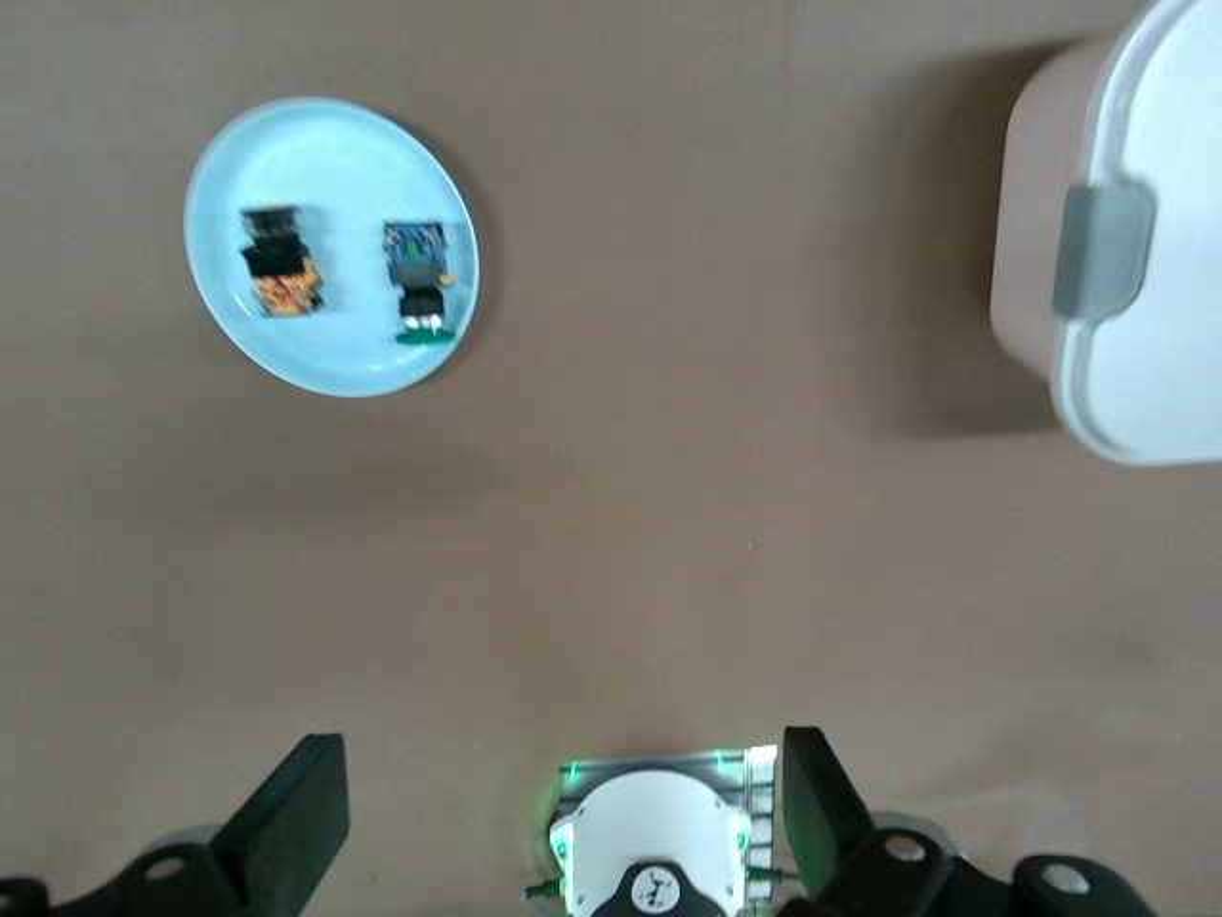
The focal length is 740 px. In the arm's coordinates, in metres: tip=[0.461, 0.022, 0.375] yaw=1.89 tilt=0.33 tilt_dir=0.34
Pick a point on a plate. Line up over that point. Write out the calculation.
Plate: pixel (344, 165)
Spot straight below the gripper: (596, 334)
Offset right in the picture ≈ -0.156 m
Offset up in the picture ≈ 0.114 m
Picture right, in the arm's axes = (cos(yaw), sin(yaw)) = (cos(1.89), sin(1.89)) = (-0.314, 0.949)
Picture up, in the arm's axes = (-sin(yaw), cos(yaw)) = (-0.949, -0.314)
Move = offset right × picture right + offset up × picture up = -0.156 × (-0.314, 0.949) + 0.114 × (-0.949, -0.314) = (-0.059, -0.184) m
New position = tip + move = (0.461, 0.022) + (-0.059, -0.184) = (0.402, -0.162) m
Length of the move = √((-0.059)² + (-0.184)²) = 0.193 m
Lined up before moving (within 0.02 m)? 0.193 ≥ 0.02, so no
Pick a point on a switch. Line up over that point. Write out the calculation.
Switch: pixel (285, 268)
Spot straight below the gripper: (596, 334)
Offset right in the picture ≈ -0.196 m
Offset up in the picture ≈ 0.054 m
Picture right, in the arm's axes = (cos(yaw), sin(yaw)) = (cos(1.89), sin(1.89)) = (-0.314, 0.949)
Picture up, in the arm's axes = (-sin(yaw), cos(yaw)) = (-0.949, -0.314)
Move = offset right × picture right + offset up × picture up = -0.196 × (-0.314, 0.949) + 0.054 × (-0.949, -0.314) = (0.010, -0.203) m
New position = tip + move = (0.461, 0.022) + (0.010, -0.203) = (0.471, -0.181) m
Length of the move = √(0.010² + (-0.203)²) = 0.203 m
Lined up before moving (within 0.02 m)? 0.203 ≥ 0.02, so no
